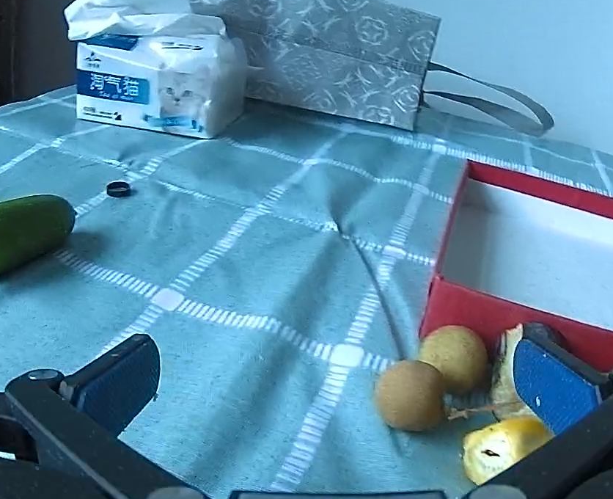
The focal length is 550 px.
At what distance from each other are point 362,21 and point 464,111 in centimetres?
19.2

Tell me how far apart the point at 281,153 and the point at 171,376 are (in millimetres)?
261

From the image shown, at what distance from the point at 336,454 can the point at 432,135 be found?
1.327ft

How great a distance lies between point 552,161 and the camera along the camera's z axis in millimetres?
529

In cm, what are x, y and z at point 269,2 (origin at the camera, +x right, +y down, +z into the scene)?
(-3.9, -24.3, 50.5)

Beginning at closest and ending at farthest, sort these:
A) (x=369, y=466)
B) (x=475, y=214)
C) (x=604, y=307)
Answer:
1. (x=369, y=466)
2. (x=604, y=307)
3. (x=475, y=214)

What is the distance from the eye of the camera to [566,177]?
49.1cm

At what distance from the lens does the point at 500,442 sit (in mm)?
165

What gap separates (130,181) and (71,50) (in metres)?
0.738

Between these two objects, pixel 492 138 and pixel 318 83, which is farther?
pixel 492 138

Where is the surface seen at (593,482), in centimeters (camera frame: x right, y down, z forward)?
(3.7, 3.2, 6.1)

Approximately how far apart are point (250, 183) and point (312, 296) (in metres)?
0.132

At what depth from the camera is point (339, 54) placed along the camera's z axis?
0.514 meters

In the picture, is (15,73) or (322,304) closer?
(322,304)

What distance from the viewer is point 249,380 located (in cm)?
21.1

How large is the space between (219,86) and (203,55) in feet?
0.099

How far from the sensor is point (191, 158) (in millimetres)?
394

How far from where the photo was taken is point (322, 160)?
0.431m

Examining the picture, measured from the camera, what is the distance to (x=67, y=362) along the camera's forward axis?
0.672ft

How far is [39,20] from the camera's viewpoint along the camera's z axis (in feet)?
3.027

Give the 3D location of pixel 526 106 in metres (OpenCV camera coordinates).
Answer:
(0.253, -0.163, 0.580)

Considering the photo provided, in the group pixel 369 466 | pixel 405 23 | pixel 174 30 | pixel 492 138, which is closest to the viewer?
pixel 369 466

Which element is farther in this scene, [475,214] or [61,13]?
[61,13]
